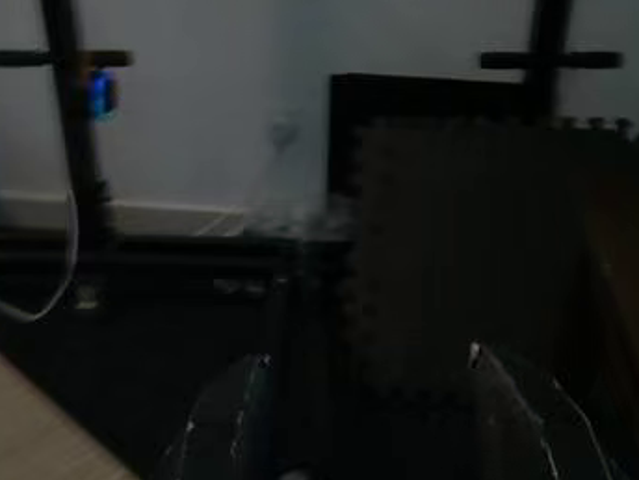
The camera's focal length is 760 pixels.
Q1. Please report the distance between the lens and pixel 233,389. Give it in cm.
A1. The depth is 9.4 centimetres.

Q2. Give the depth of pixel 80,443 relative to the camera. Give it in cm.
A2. It's 38.5 centimetres away.

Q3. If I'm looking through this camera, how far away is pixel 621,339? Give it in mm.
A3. Somewhere near 492 millimetres.

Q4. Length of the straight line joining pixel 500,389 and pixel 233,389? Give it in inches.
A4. 1.3 inches or so.

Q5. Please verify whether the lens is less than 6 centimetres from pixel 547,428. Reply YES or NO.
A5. NO

